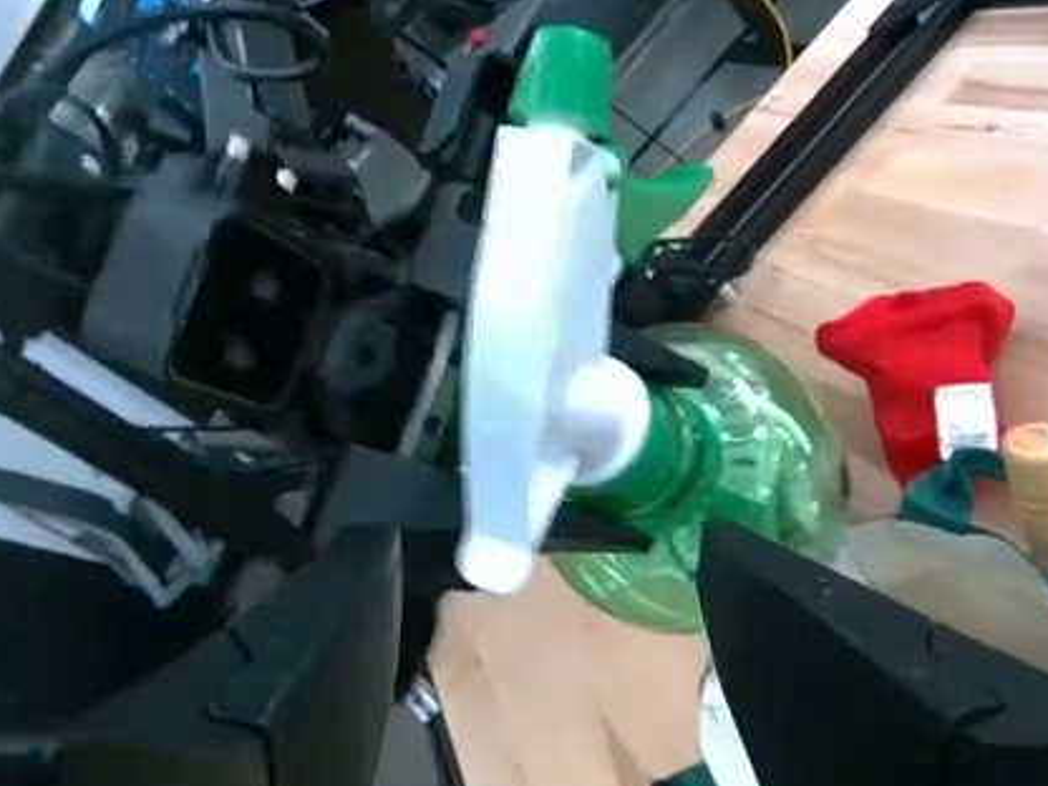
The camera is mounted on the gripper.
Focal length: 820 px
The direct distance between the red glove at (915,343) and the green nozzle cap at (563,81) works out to 39.8 centimeters.
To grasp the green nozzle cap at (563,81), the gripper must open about 1.4 centimeters.
